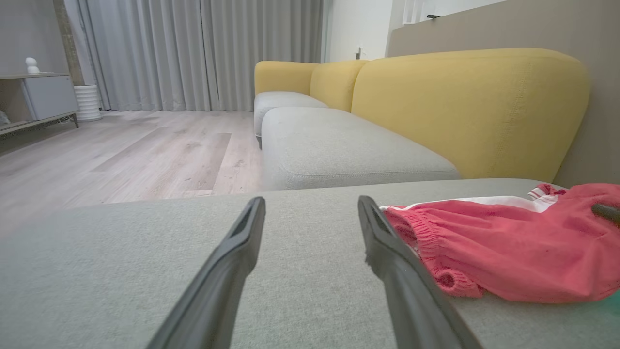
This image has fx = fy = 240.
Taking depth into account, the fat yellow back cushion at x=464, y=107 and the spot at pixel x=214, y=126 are 2.29 m apart.
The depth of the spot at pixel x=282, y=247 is 0.26 m.
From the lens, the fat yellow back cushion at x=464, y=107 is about 0.73 m away.
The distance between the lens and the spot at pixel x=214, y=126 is 2.45 m.
